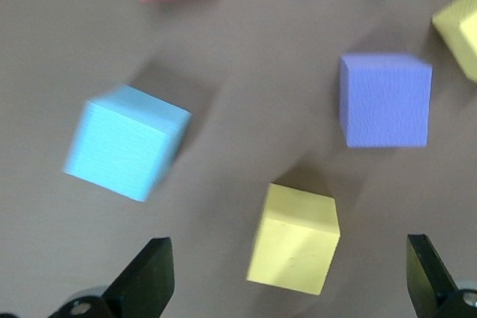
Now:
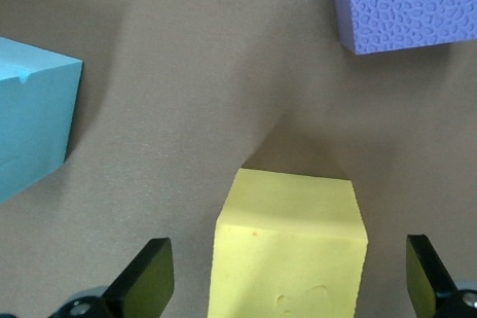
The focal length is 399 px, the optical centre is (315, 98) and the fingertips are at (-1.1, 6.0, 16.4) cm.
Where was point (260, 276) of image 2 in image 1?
[282, 246]
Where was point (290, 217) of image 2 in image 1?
[300, 218]
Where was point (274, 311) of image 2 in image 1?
[286, 265]
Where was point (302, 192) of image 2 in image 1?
[307, 203]
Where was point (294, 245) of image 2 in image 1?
[301, 233]
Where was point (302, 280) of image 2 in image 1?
[303, 251]
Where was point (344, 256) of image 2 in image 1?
[326, 241]
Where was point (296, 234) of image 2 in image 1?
[303, 227]
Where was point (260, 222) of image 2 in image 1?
[285, 219]
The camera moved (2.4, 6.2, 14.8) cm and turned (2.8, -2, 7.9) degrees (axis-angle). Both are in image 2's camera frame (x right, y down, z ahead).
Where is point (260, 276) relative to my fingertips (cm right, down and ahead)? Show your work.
Match in image 1: (282, 246)
Lens distortion: small
Without the rotation = (282, 246) rotated by (-2.8, 2, -7.9) degrees = (318, 271)
Parallax in x = 318 - 260 = 58 px
Pixels from centre = 318 - 315 = 3 px
Depth = (focal length * move right - pixels from centre * move ahead) / parallax = (399 * 2.4 - 3 * 14.8) / 58 = (957.6 - 44.4) / 58 = 913.2 / 58 = 15.7 cm
Right of the camera = (x - centre x) * depth / focal length = (260 - 315) * 15.7 / 399 = -2.2 cm
Down from the camera = (y - centre y) * depth / focal length = (276 - 98) * 15.7 / 399 = 7.0 cm
Offset = (right, down, depth) - fingertips = (-2.2, 7.0, 15.7) - (-1.1, 6.0, 16.4) = (-1.1, 1.0, -0.7) cm
Between the fingers? maybe
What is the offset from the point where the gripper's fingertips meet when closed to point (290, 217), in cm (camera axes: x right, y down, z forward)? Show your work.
Match in image 1: (300, 218)
Lens distortion: small
Without the rotation = (300, 218) rotated by (-2.8, 2, -7.9) degrees = (332, 240)
Parallax in x = 332 - 290 = 42 px
Pixels from centre = 332 - 315 = 17 px
Depth = (focal length * move right - pixels from centre * move ahead) / parallax = (399 * 2.4 - 17 * 14.8) / 42 = (957.6 - 251.6) / 42 = 706 / 42 = 16.8 cm
Right of the camera = (x - centre x) * depth / focal length = (290 - 315) * 16.8 / 399 = -1.1 cm
Down from the camera = (y - centre y) * depth / focal length = (217 - 98) * 16.8 / 399 = 5.0 cm
Offset = (right, down, depth) - fingertips = (-1.1, 5.0, 16.8) - (-1.1, 6.0, 16.4) = (0.0, -1.0, 0.4) cm
Between the fingers? maybe
